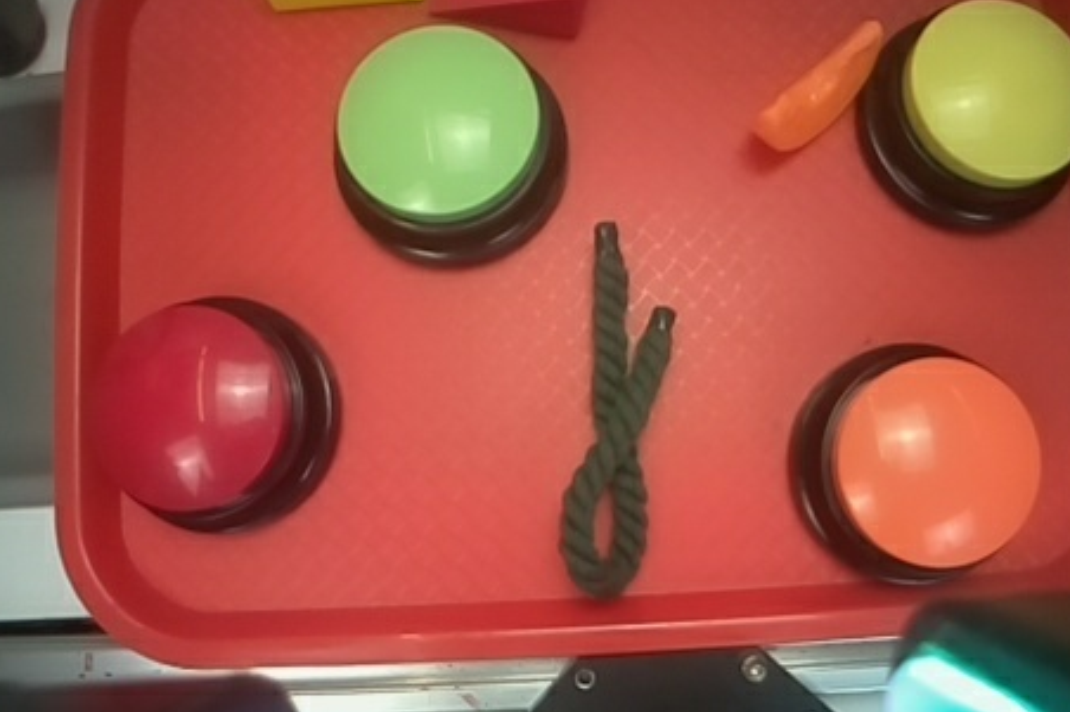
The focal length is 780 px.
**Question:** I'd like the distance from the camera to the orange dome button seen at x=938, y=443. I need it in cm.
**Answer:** Somewhere near 26.0 cm.

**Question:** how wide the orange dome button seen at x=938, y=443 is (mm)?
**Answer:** Roughly 71 mm.

